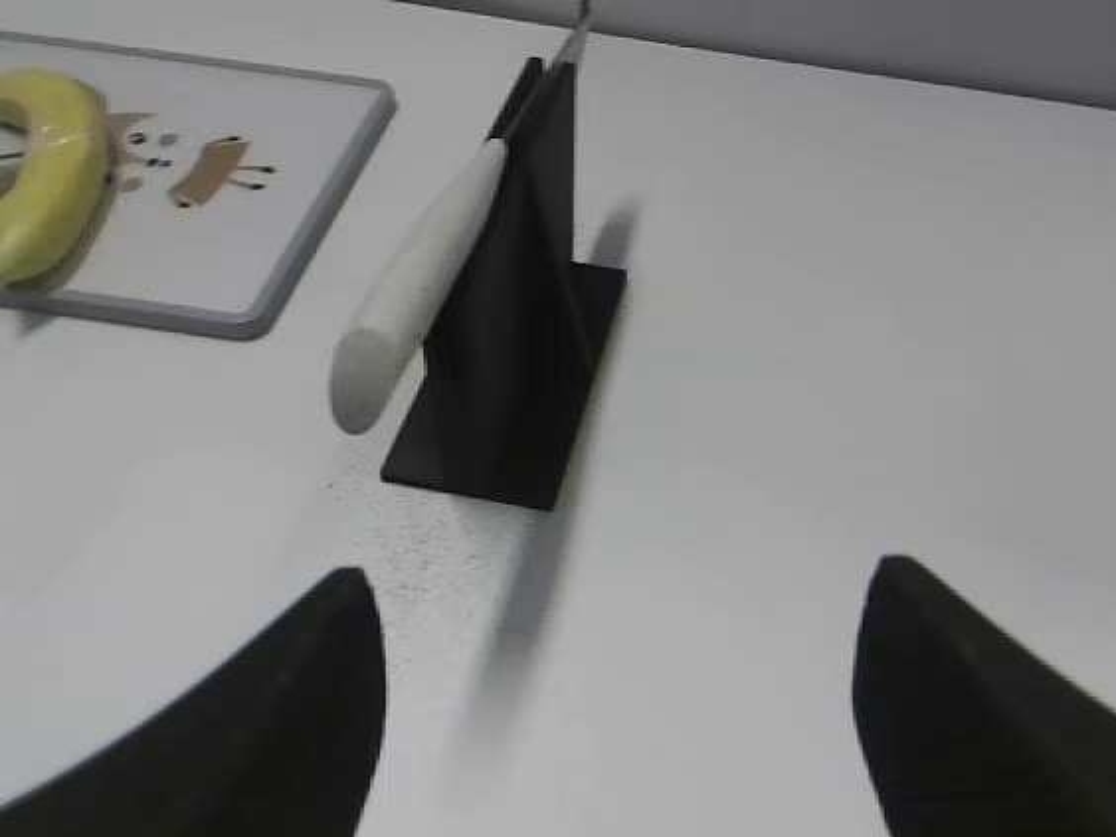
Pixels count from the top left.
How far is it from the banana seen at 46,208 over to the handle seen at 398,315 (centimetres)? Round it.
Roughly 30 centimetres in a straight line.

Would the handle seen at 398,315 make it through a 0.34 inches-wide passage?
Nope.

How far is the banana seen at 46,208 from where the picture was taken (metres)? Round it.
Roughly 0.48 metres.

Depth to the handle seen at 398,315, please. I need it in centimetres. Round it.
Roughly 28 centimetres from the viewpoint.

